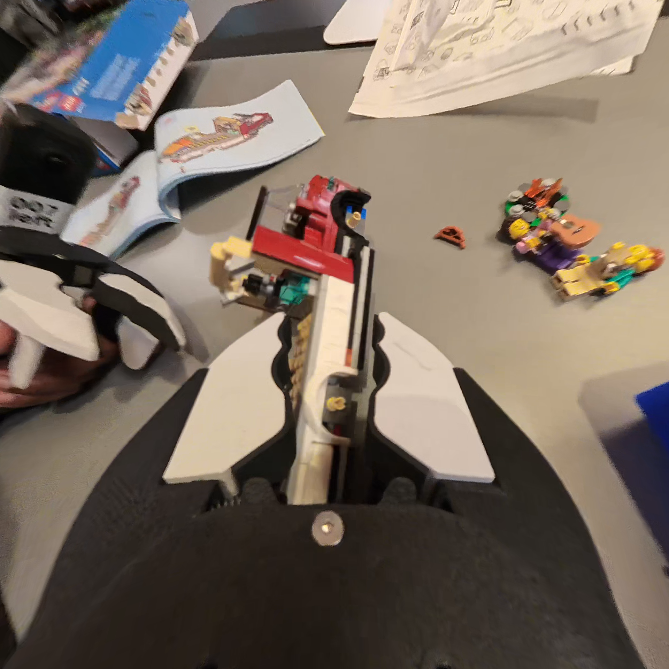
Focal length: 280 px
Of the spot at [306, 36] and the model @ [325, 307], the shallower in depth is the model @ [325, 307].
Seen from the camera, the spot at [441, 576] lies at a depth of 0.04 m.
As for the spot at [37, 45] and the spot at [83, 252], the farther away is the spot at [37, 45].
